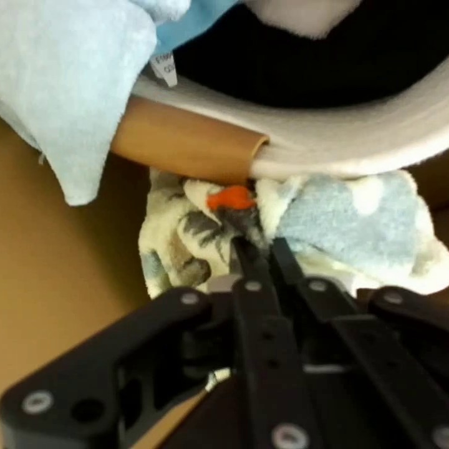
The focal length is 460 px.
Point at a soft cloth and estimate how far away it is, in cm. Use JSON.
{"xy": [353, 223], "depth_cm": 16.4}
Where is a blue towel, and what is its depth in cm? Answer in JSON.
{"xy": [50, 55], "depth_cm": 20.7}
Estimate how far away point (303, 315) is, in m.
0.123
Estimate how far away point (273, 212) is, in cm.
16.5
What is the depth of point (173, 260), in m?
0.189
